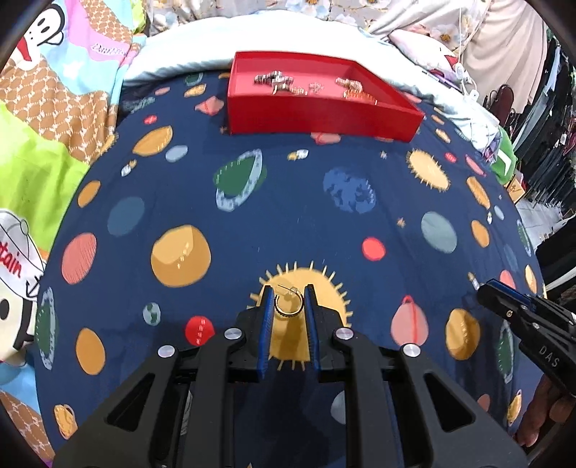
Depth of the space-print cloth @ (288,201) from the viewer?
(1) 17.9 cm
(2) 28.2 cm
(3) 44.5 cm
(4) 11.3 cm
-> 1
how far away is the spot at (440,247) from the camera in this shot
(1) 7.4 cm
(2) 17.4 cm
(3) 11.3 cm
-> 2
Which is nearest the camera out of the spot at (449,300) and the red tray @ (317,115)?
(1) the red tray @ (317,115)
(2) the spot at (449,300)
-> 2
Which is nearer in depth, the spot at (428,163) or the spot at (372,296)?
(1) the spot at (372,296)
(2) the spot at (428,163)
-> 1
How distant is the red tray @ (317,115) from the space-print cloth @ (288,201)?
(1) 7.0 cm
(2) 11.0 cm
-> 2
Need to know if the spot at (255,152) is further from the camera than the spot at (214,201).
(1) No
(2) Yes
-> 2
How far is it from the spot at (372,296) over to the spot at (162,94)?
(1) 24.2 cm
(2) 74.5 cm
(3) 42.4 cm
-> 3
